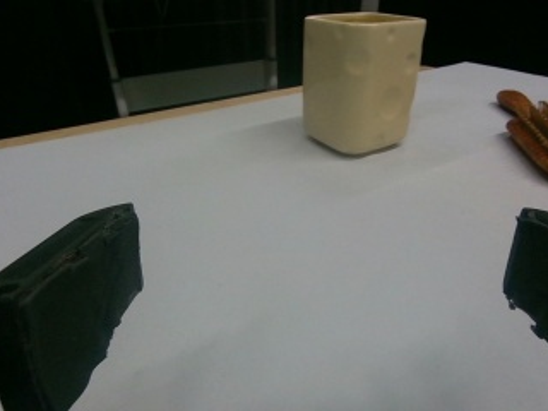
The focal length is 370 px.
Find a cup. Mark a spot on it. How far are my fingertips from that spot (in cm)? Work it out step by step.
Where the fingertips would meet: pixel (319, 230), depth ≈ 11.4 cm
Cup: pixel (362, 47), depth ≈ 28.5 cm
Ahead = object depth - fingertip depth = 28.5 - 11.4 = 17.1 cm
Right of the fingertips ≈ 4.8 cm
Down from the fingertips ≈ -13.0 cm
Total distance = √(ahead² + right² + down²) = √(17.1² + 4.8² + (-13.0)²) = 22.0 cm
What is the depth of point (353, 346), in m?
0.17
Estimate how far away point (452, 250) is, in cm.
22.6
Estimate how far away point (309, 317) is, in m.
0.18
